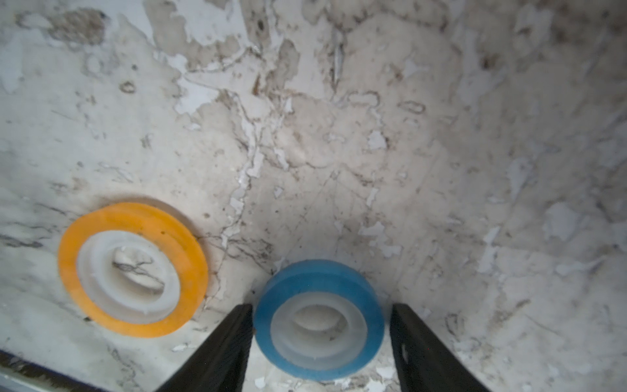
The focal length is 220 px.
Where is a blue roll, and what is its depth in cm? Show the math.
Location: (318, 354)
Endpoints: (261, 297), (380, 344)
Size in the image = sqrt((380 - 261)^2 + (344 - 297)^2) = 128 px
Real size ≈ 5.3 cm
Distance from the camera = focal length * real size / size in the image = 220 * 5.3 / 128 = 9.1 cm
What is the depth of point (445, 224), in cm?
8.4
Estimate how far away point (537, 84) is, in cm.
7.0
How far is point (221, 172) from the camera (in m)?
0.080
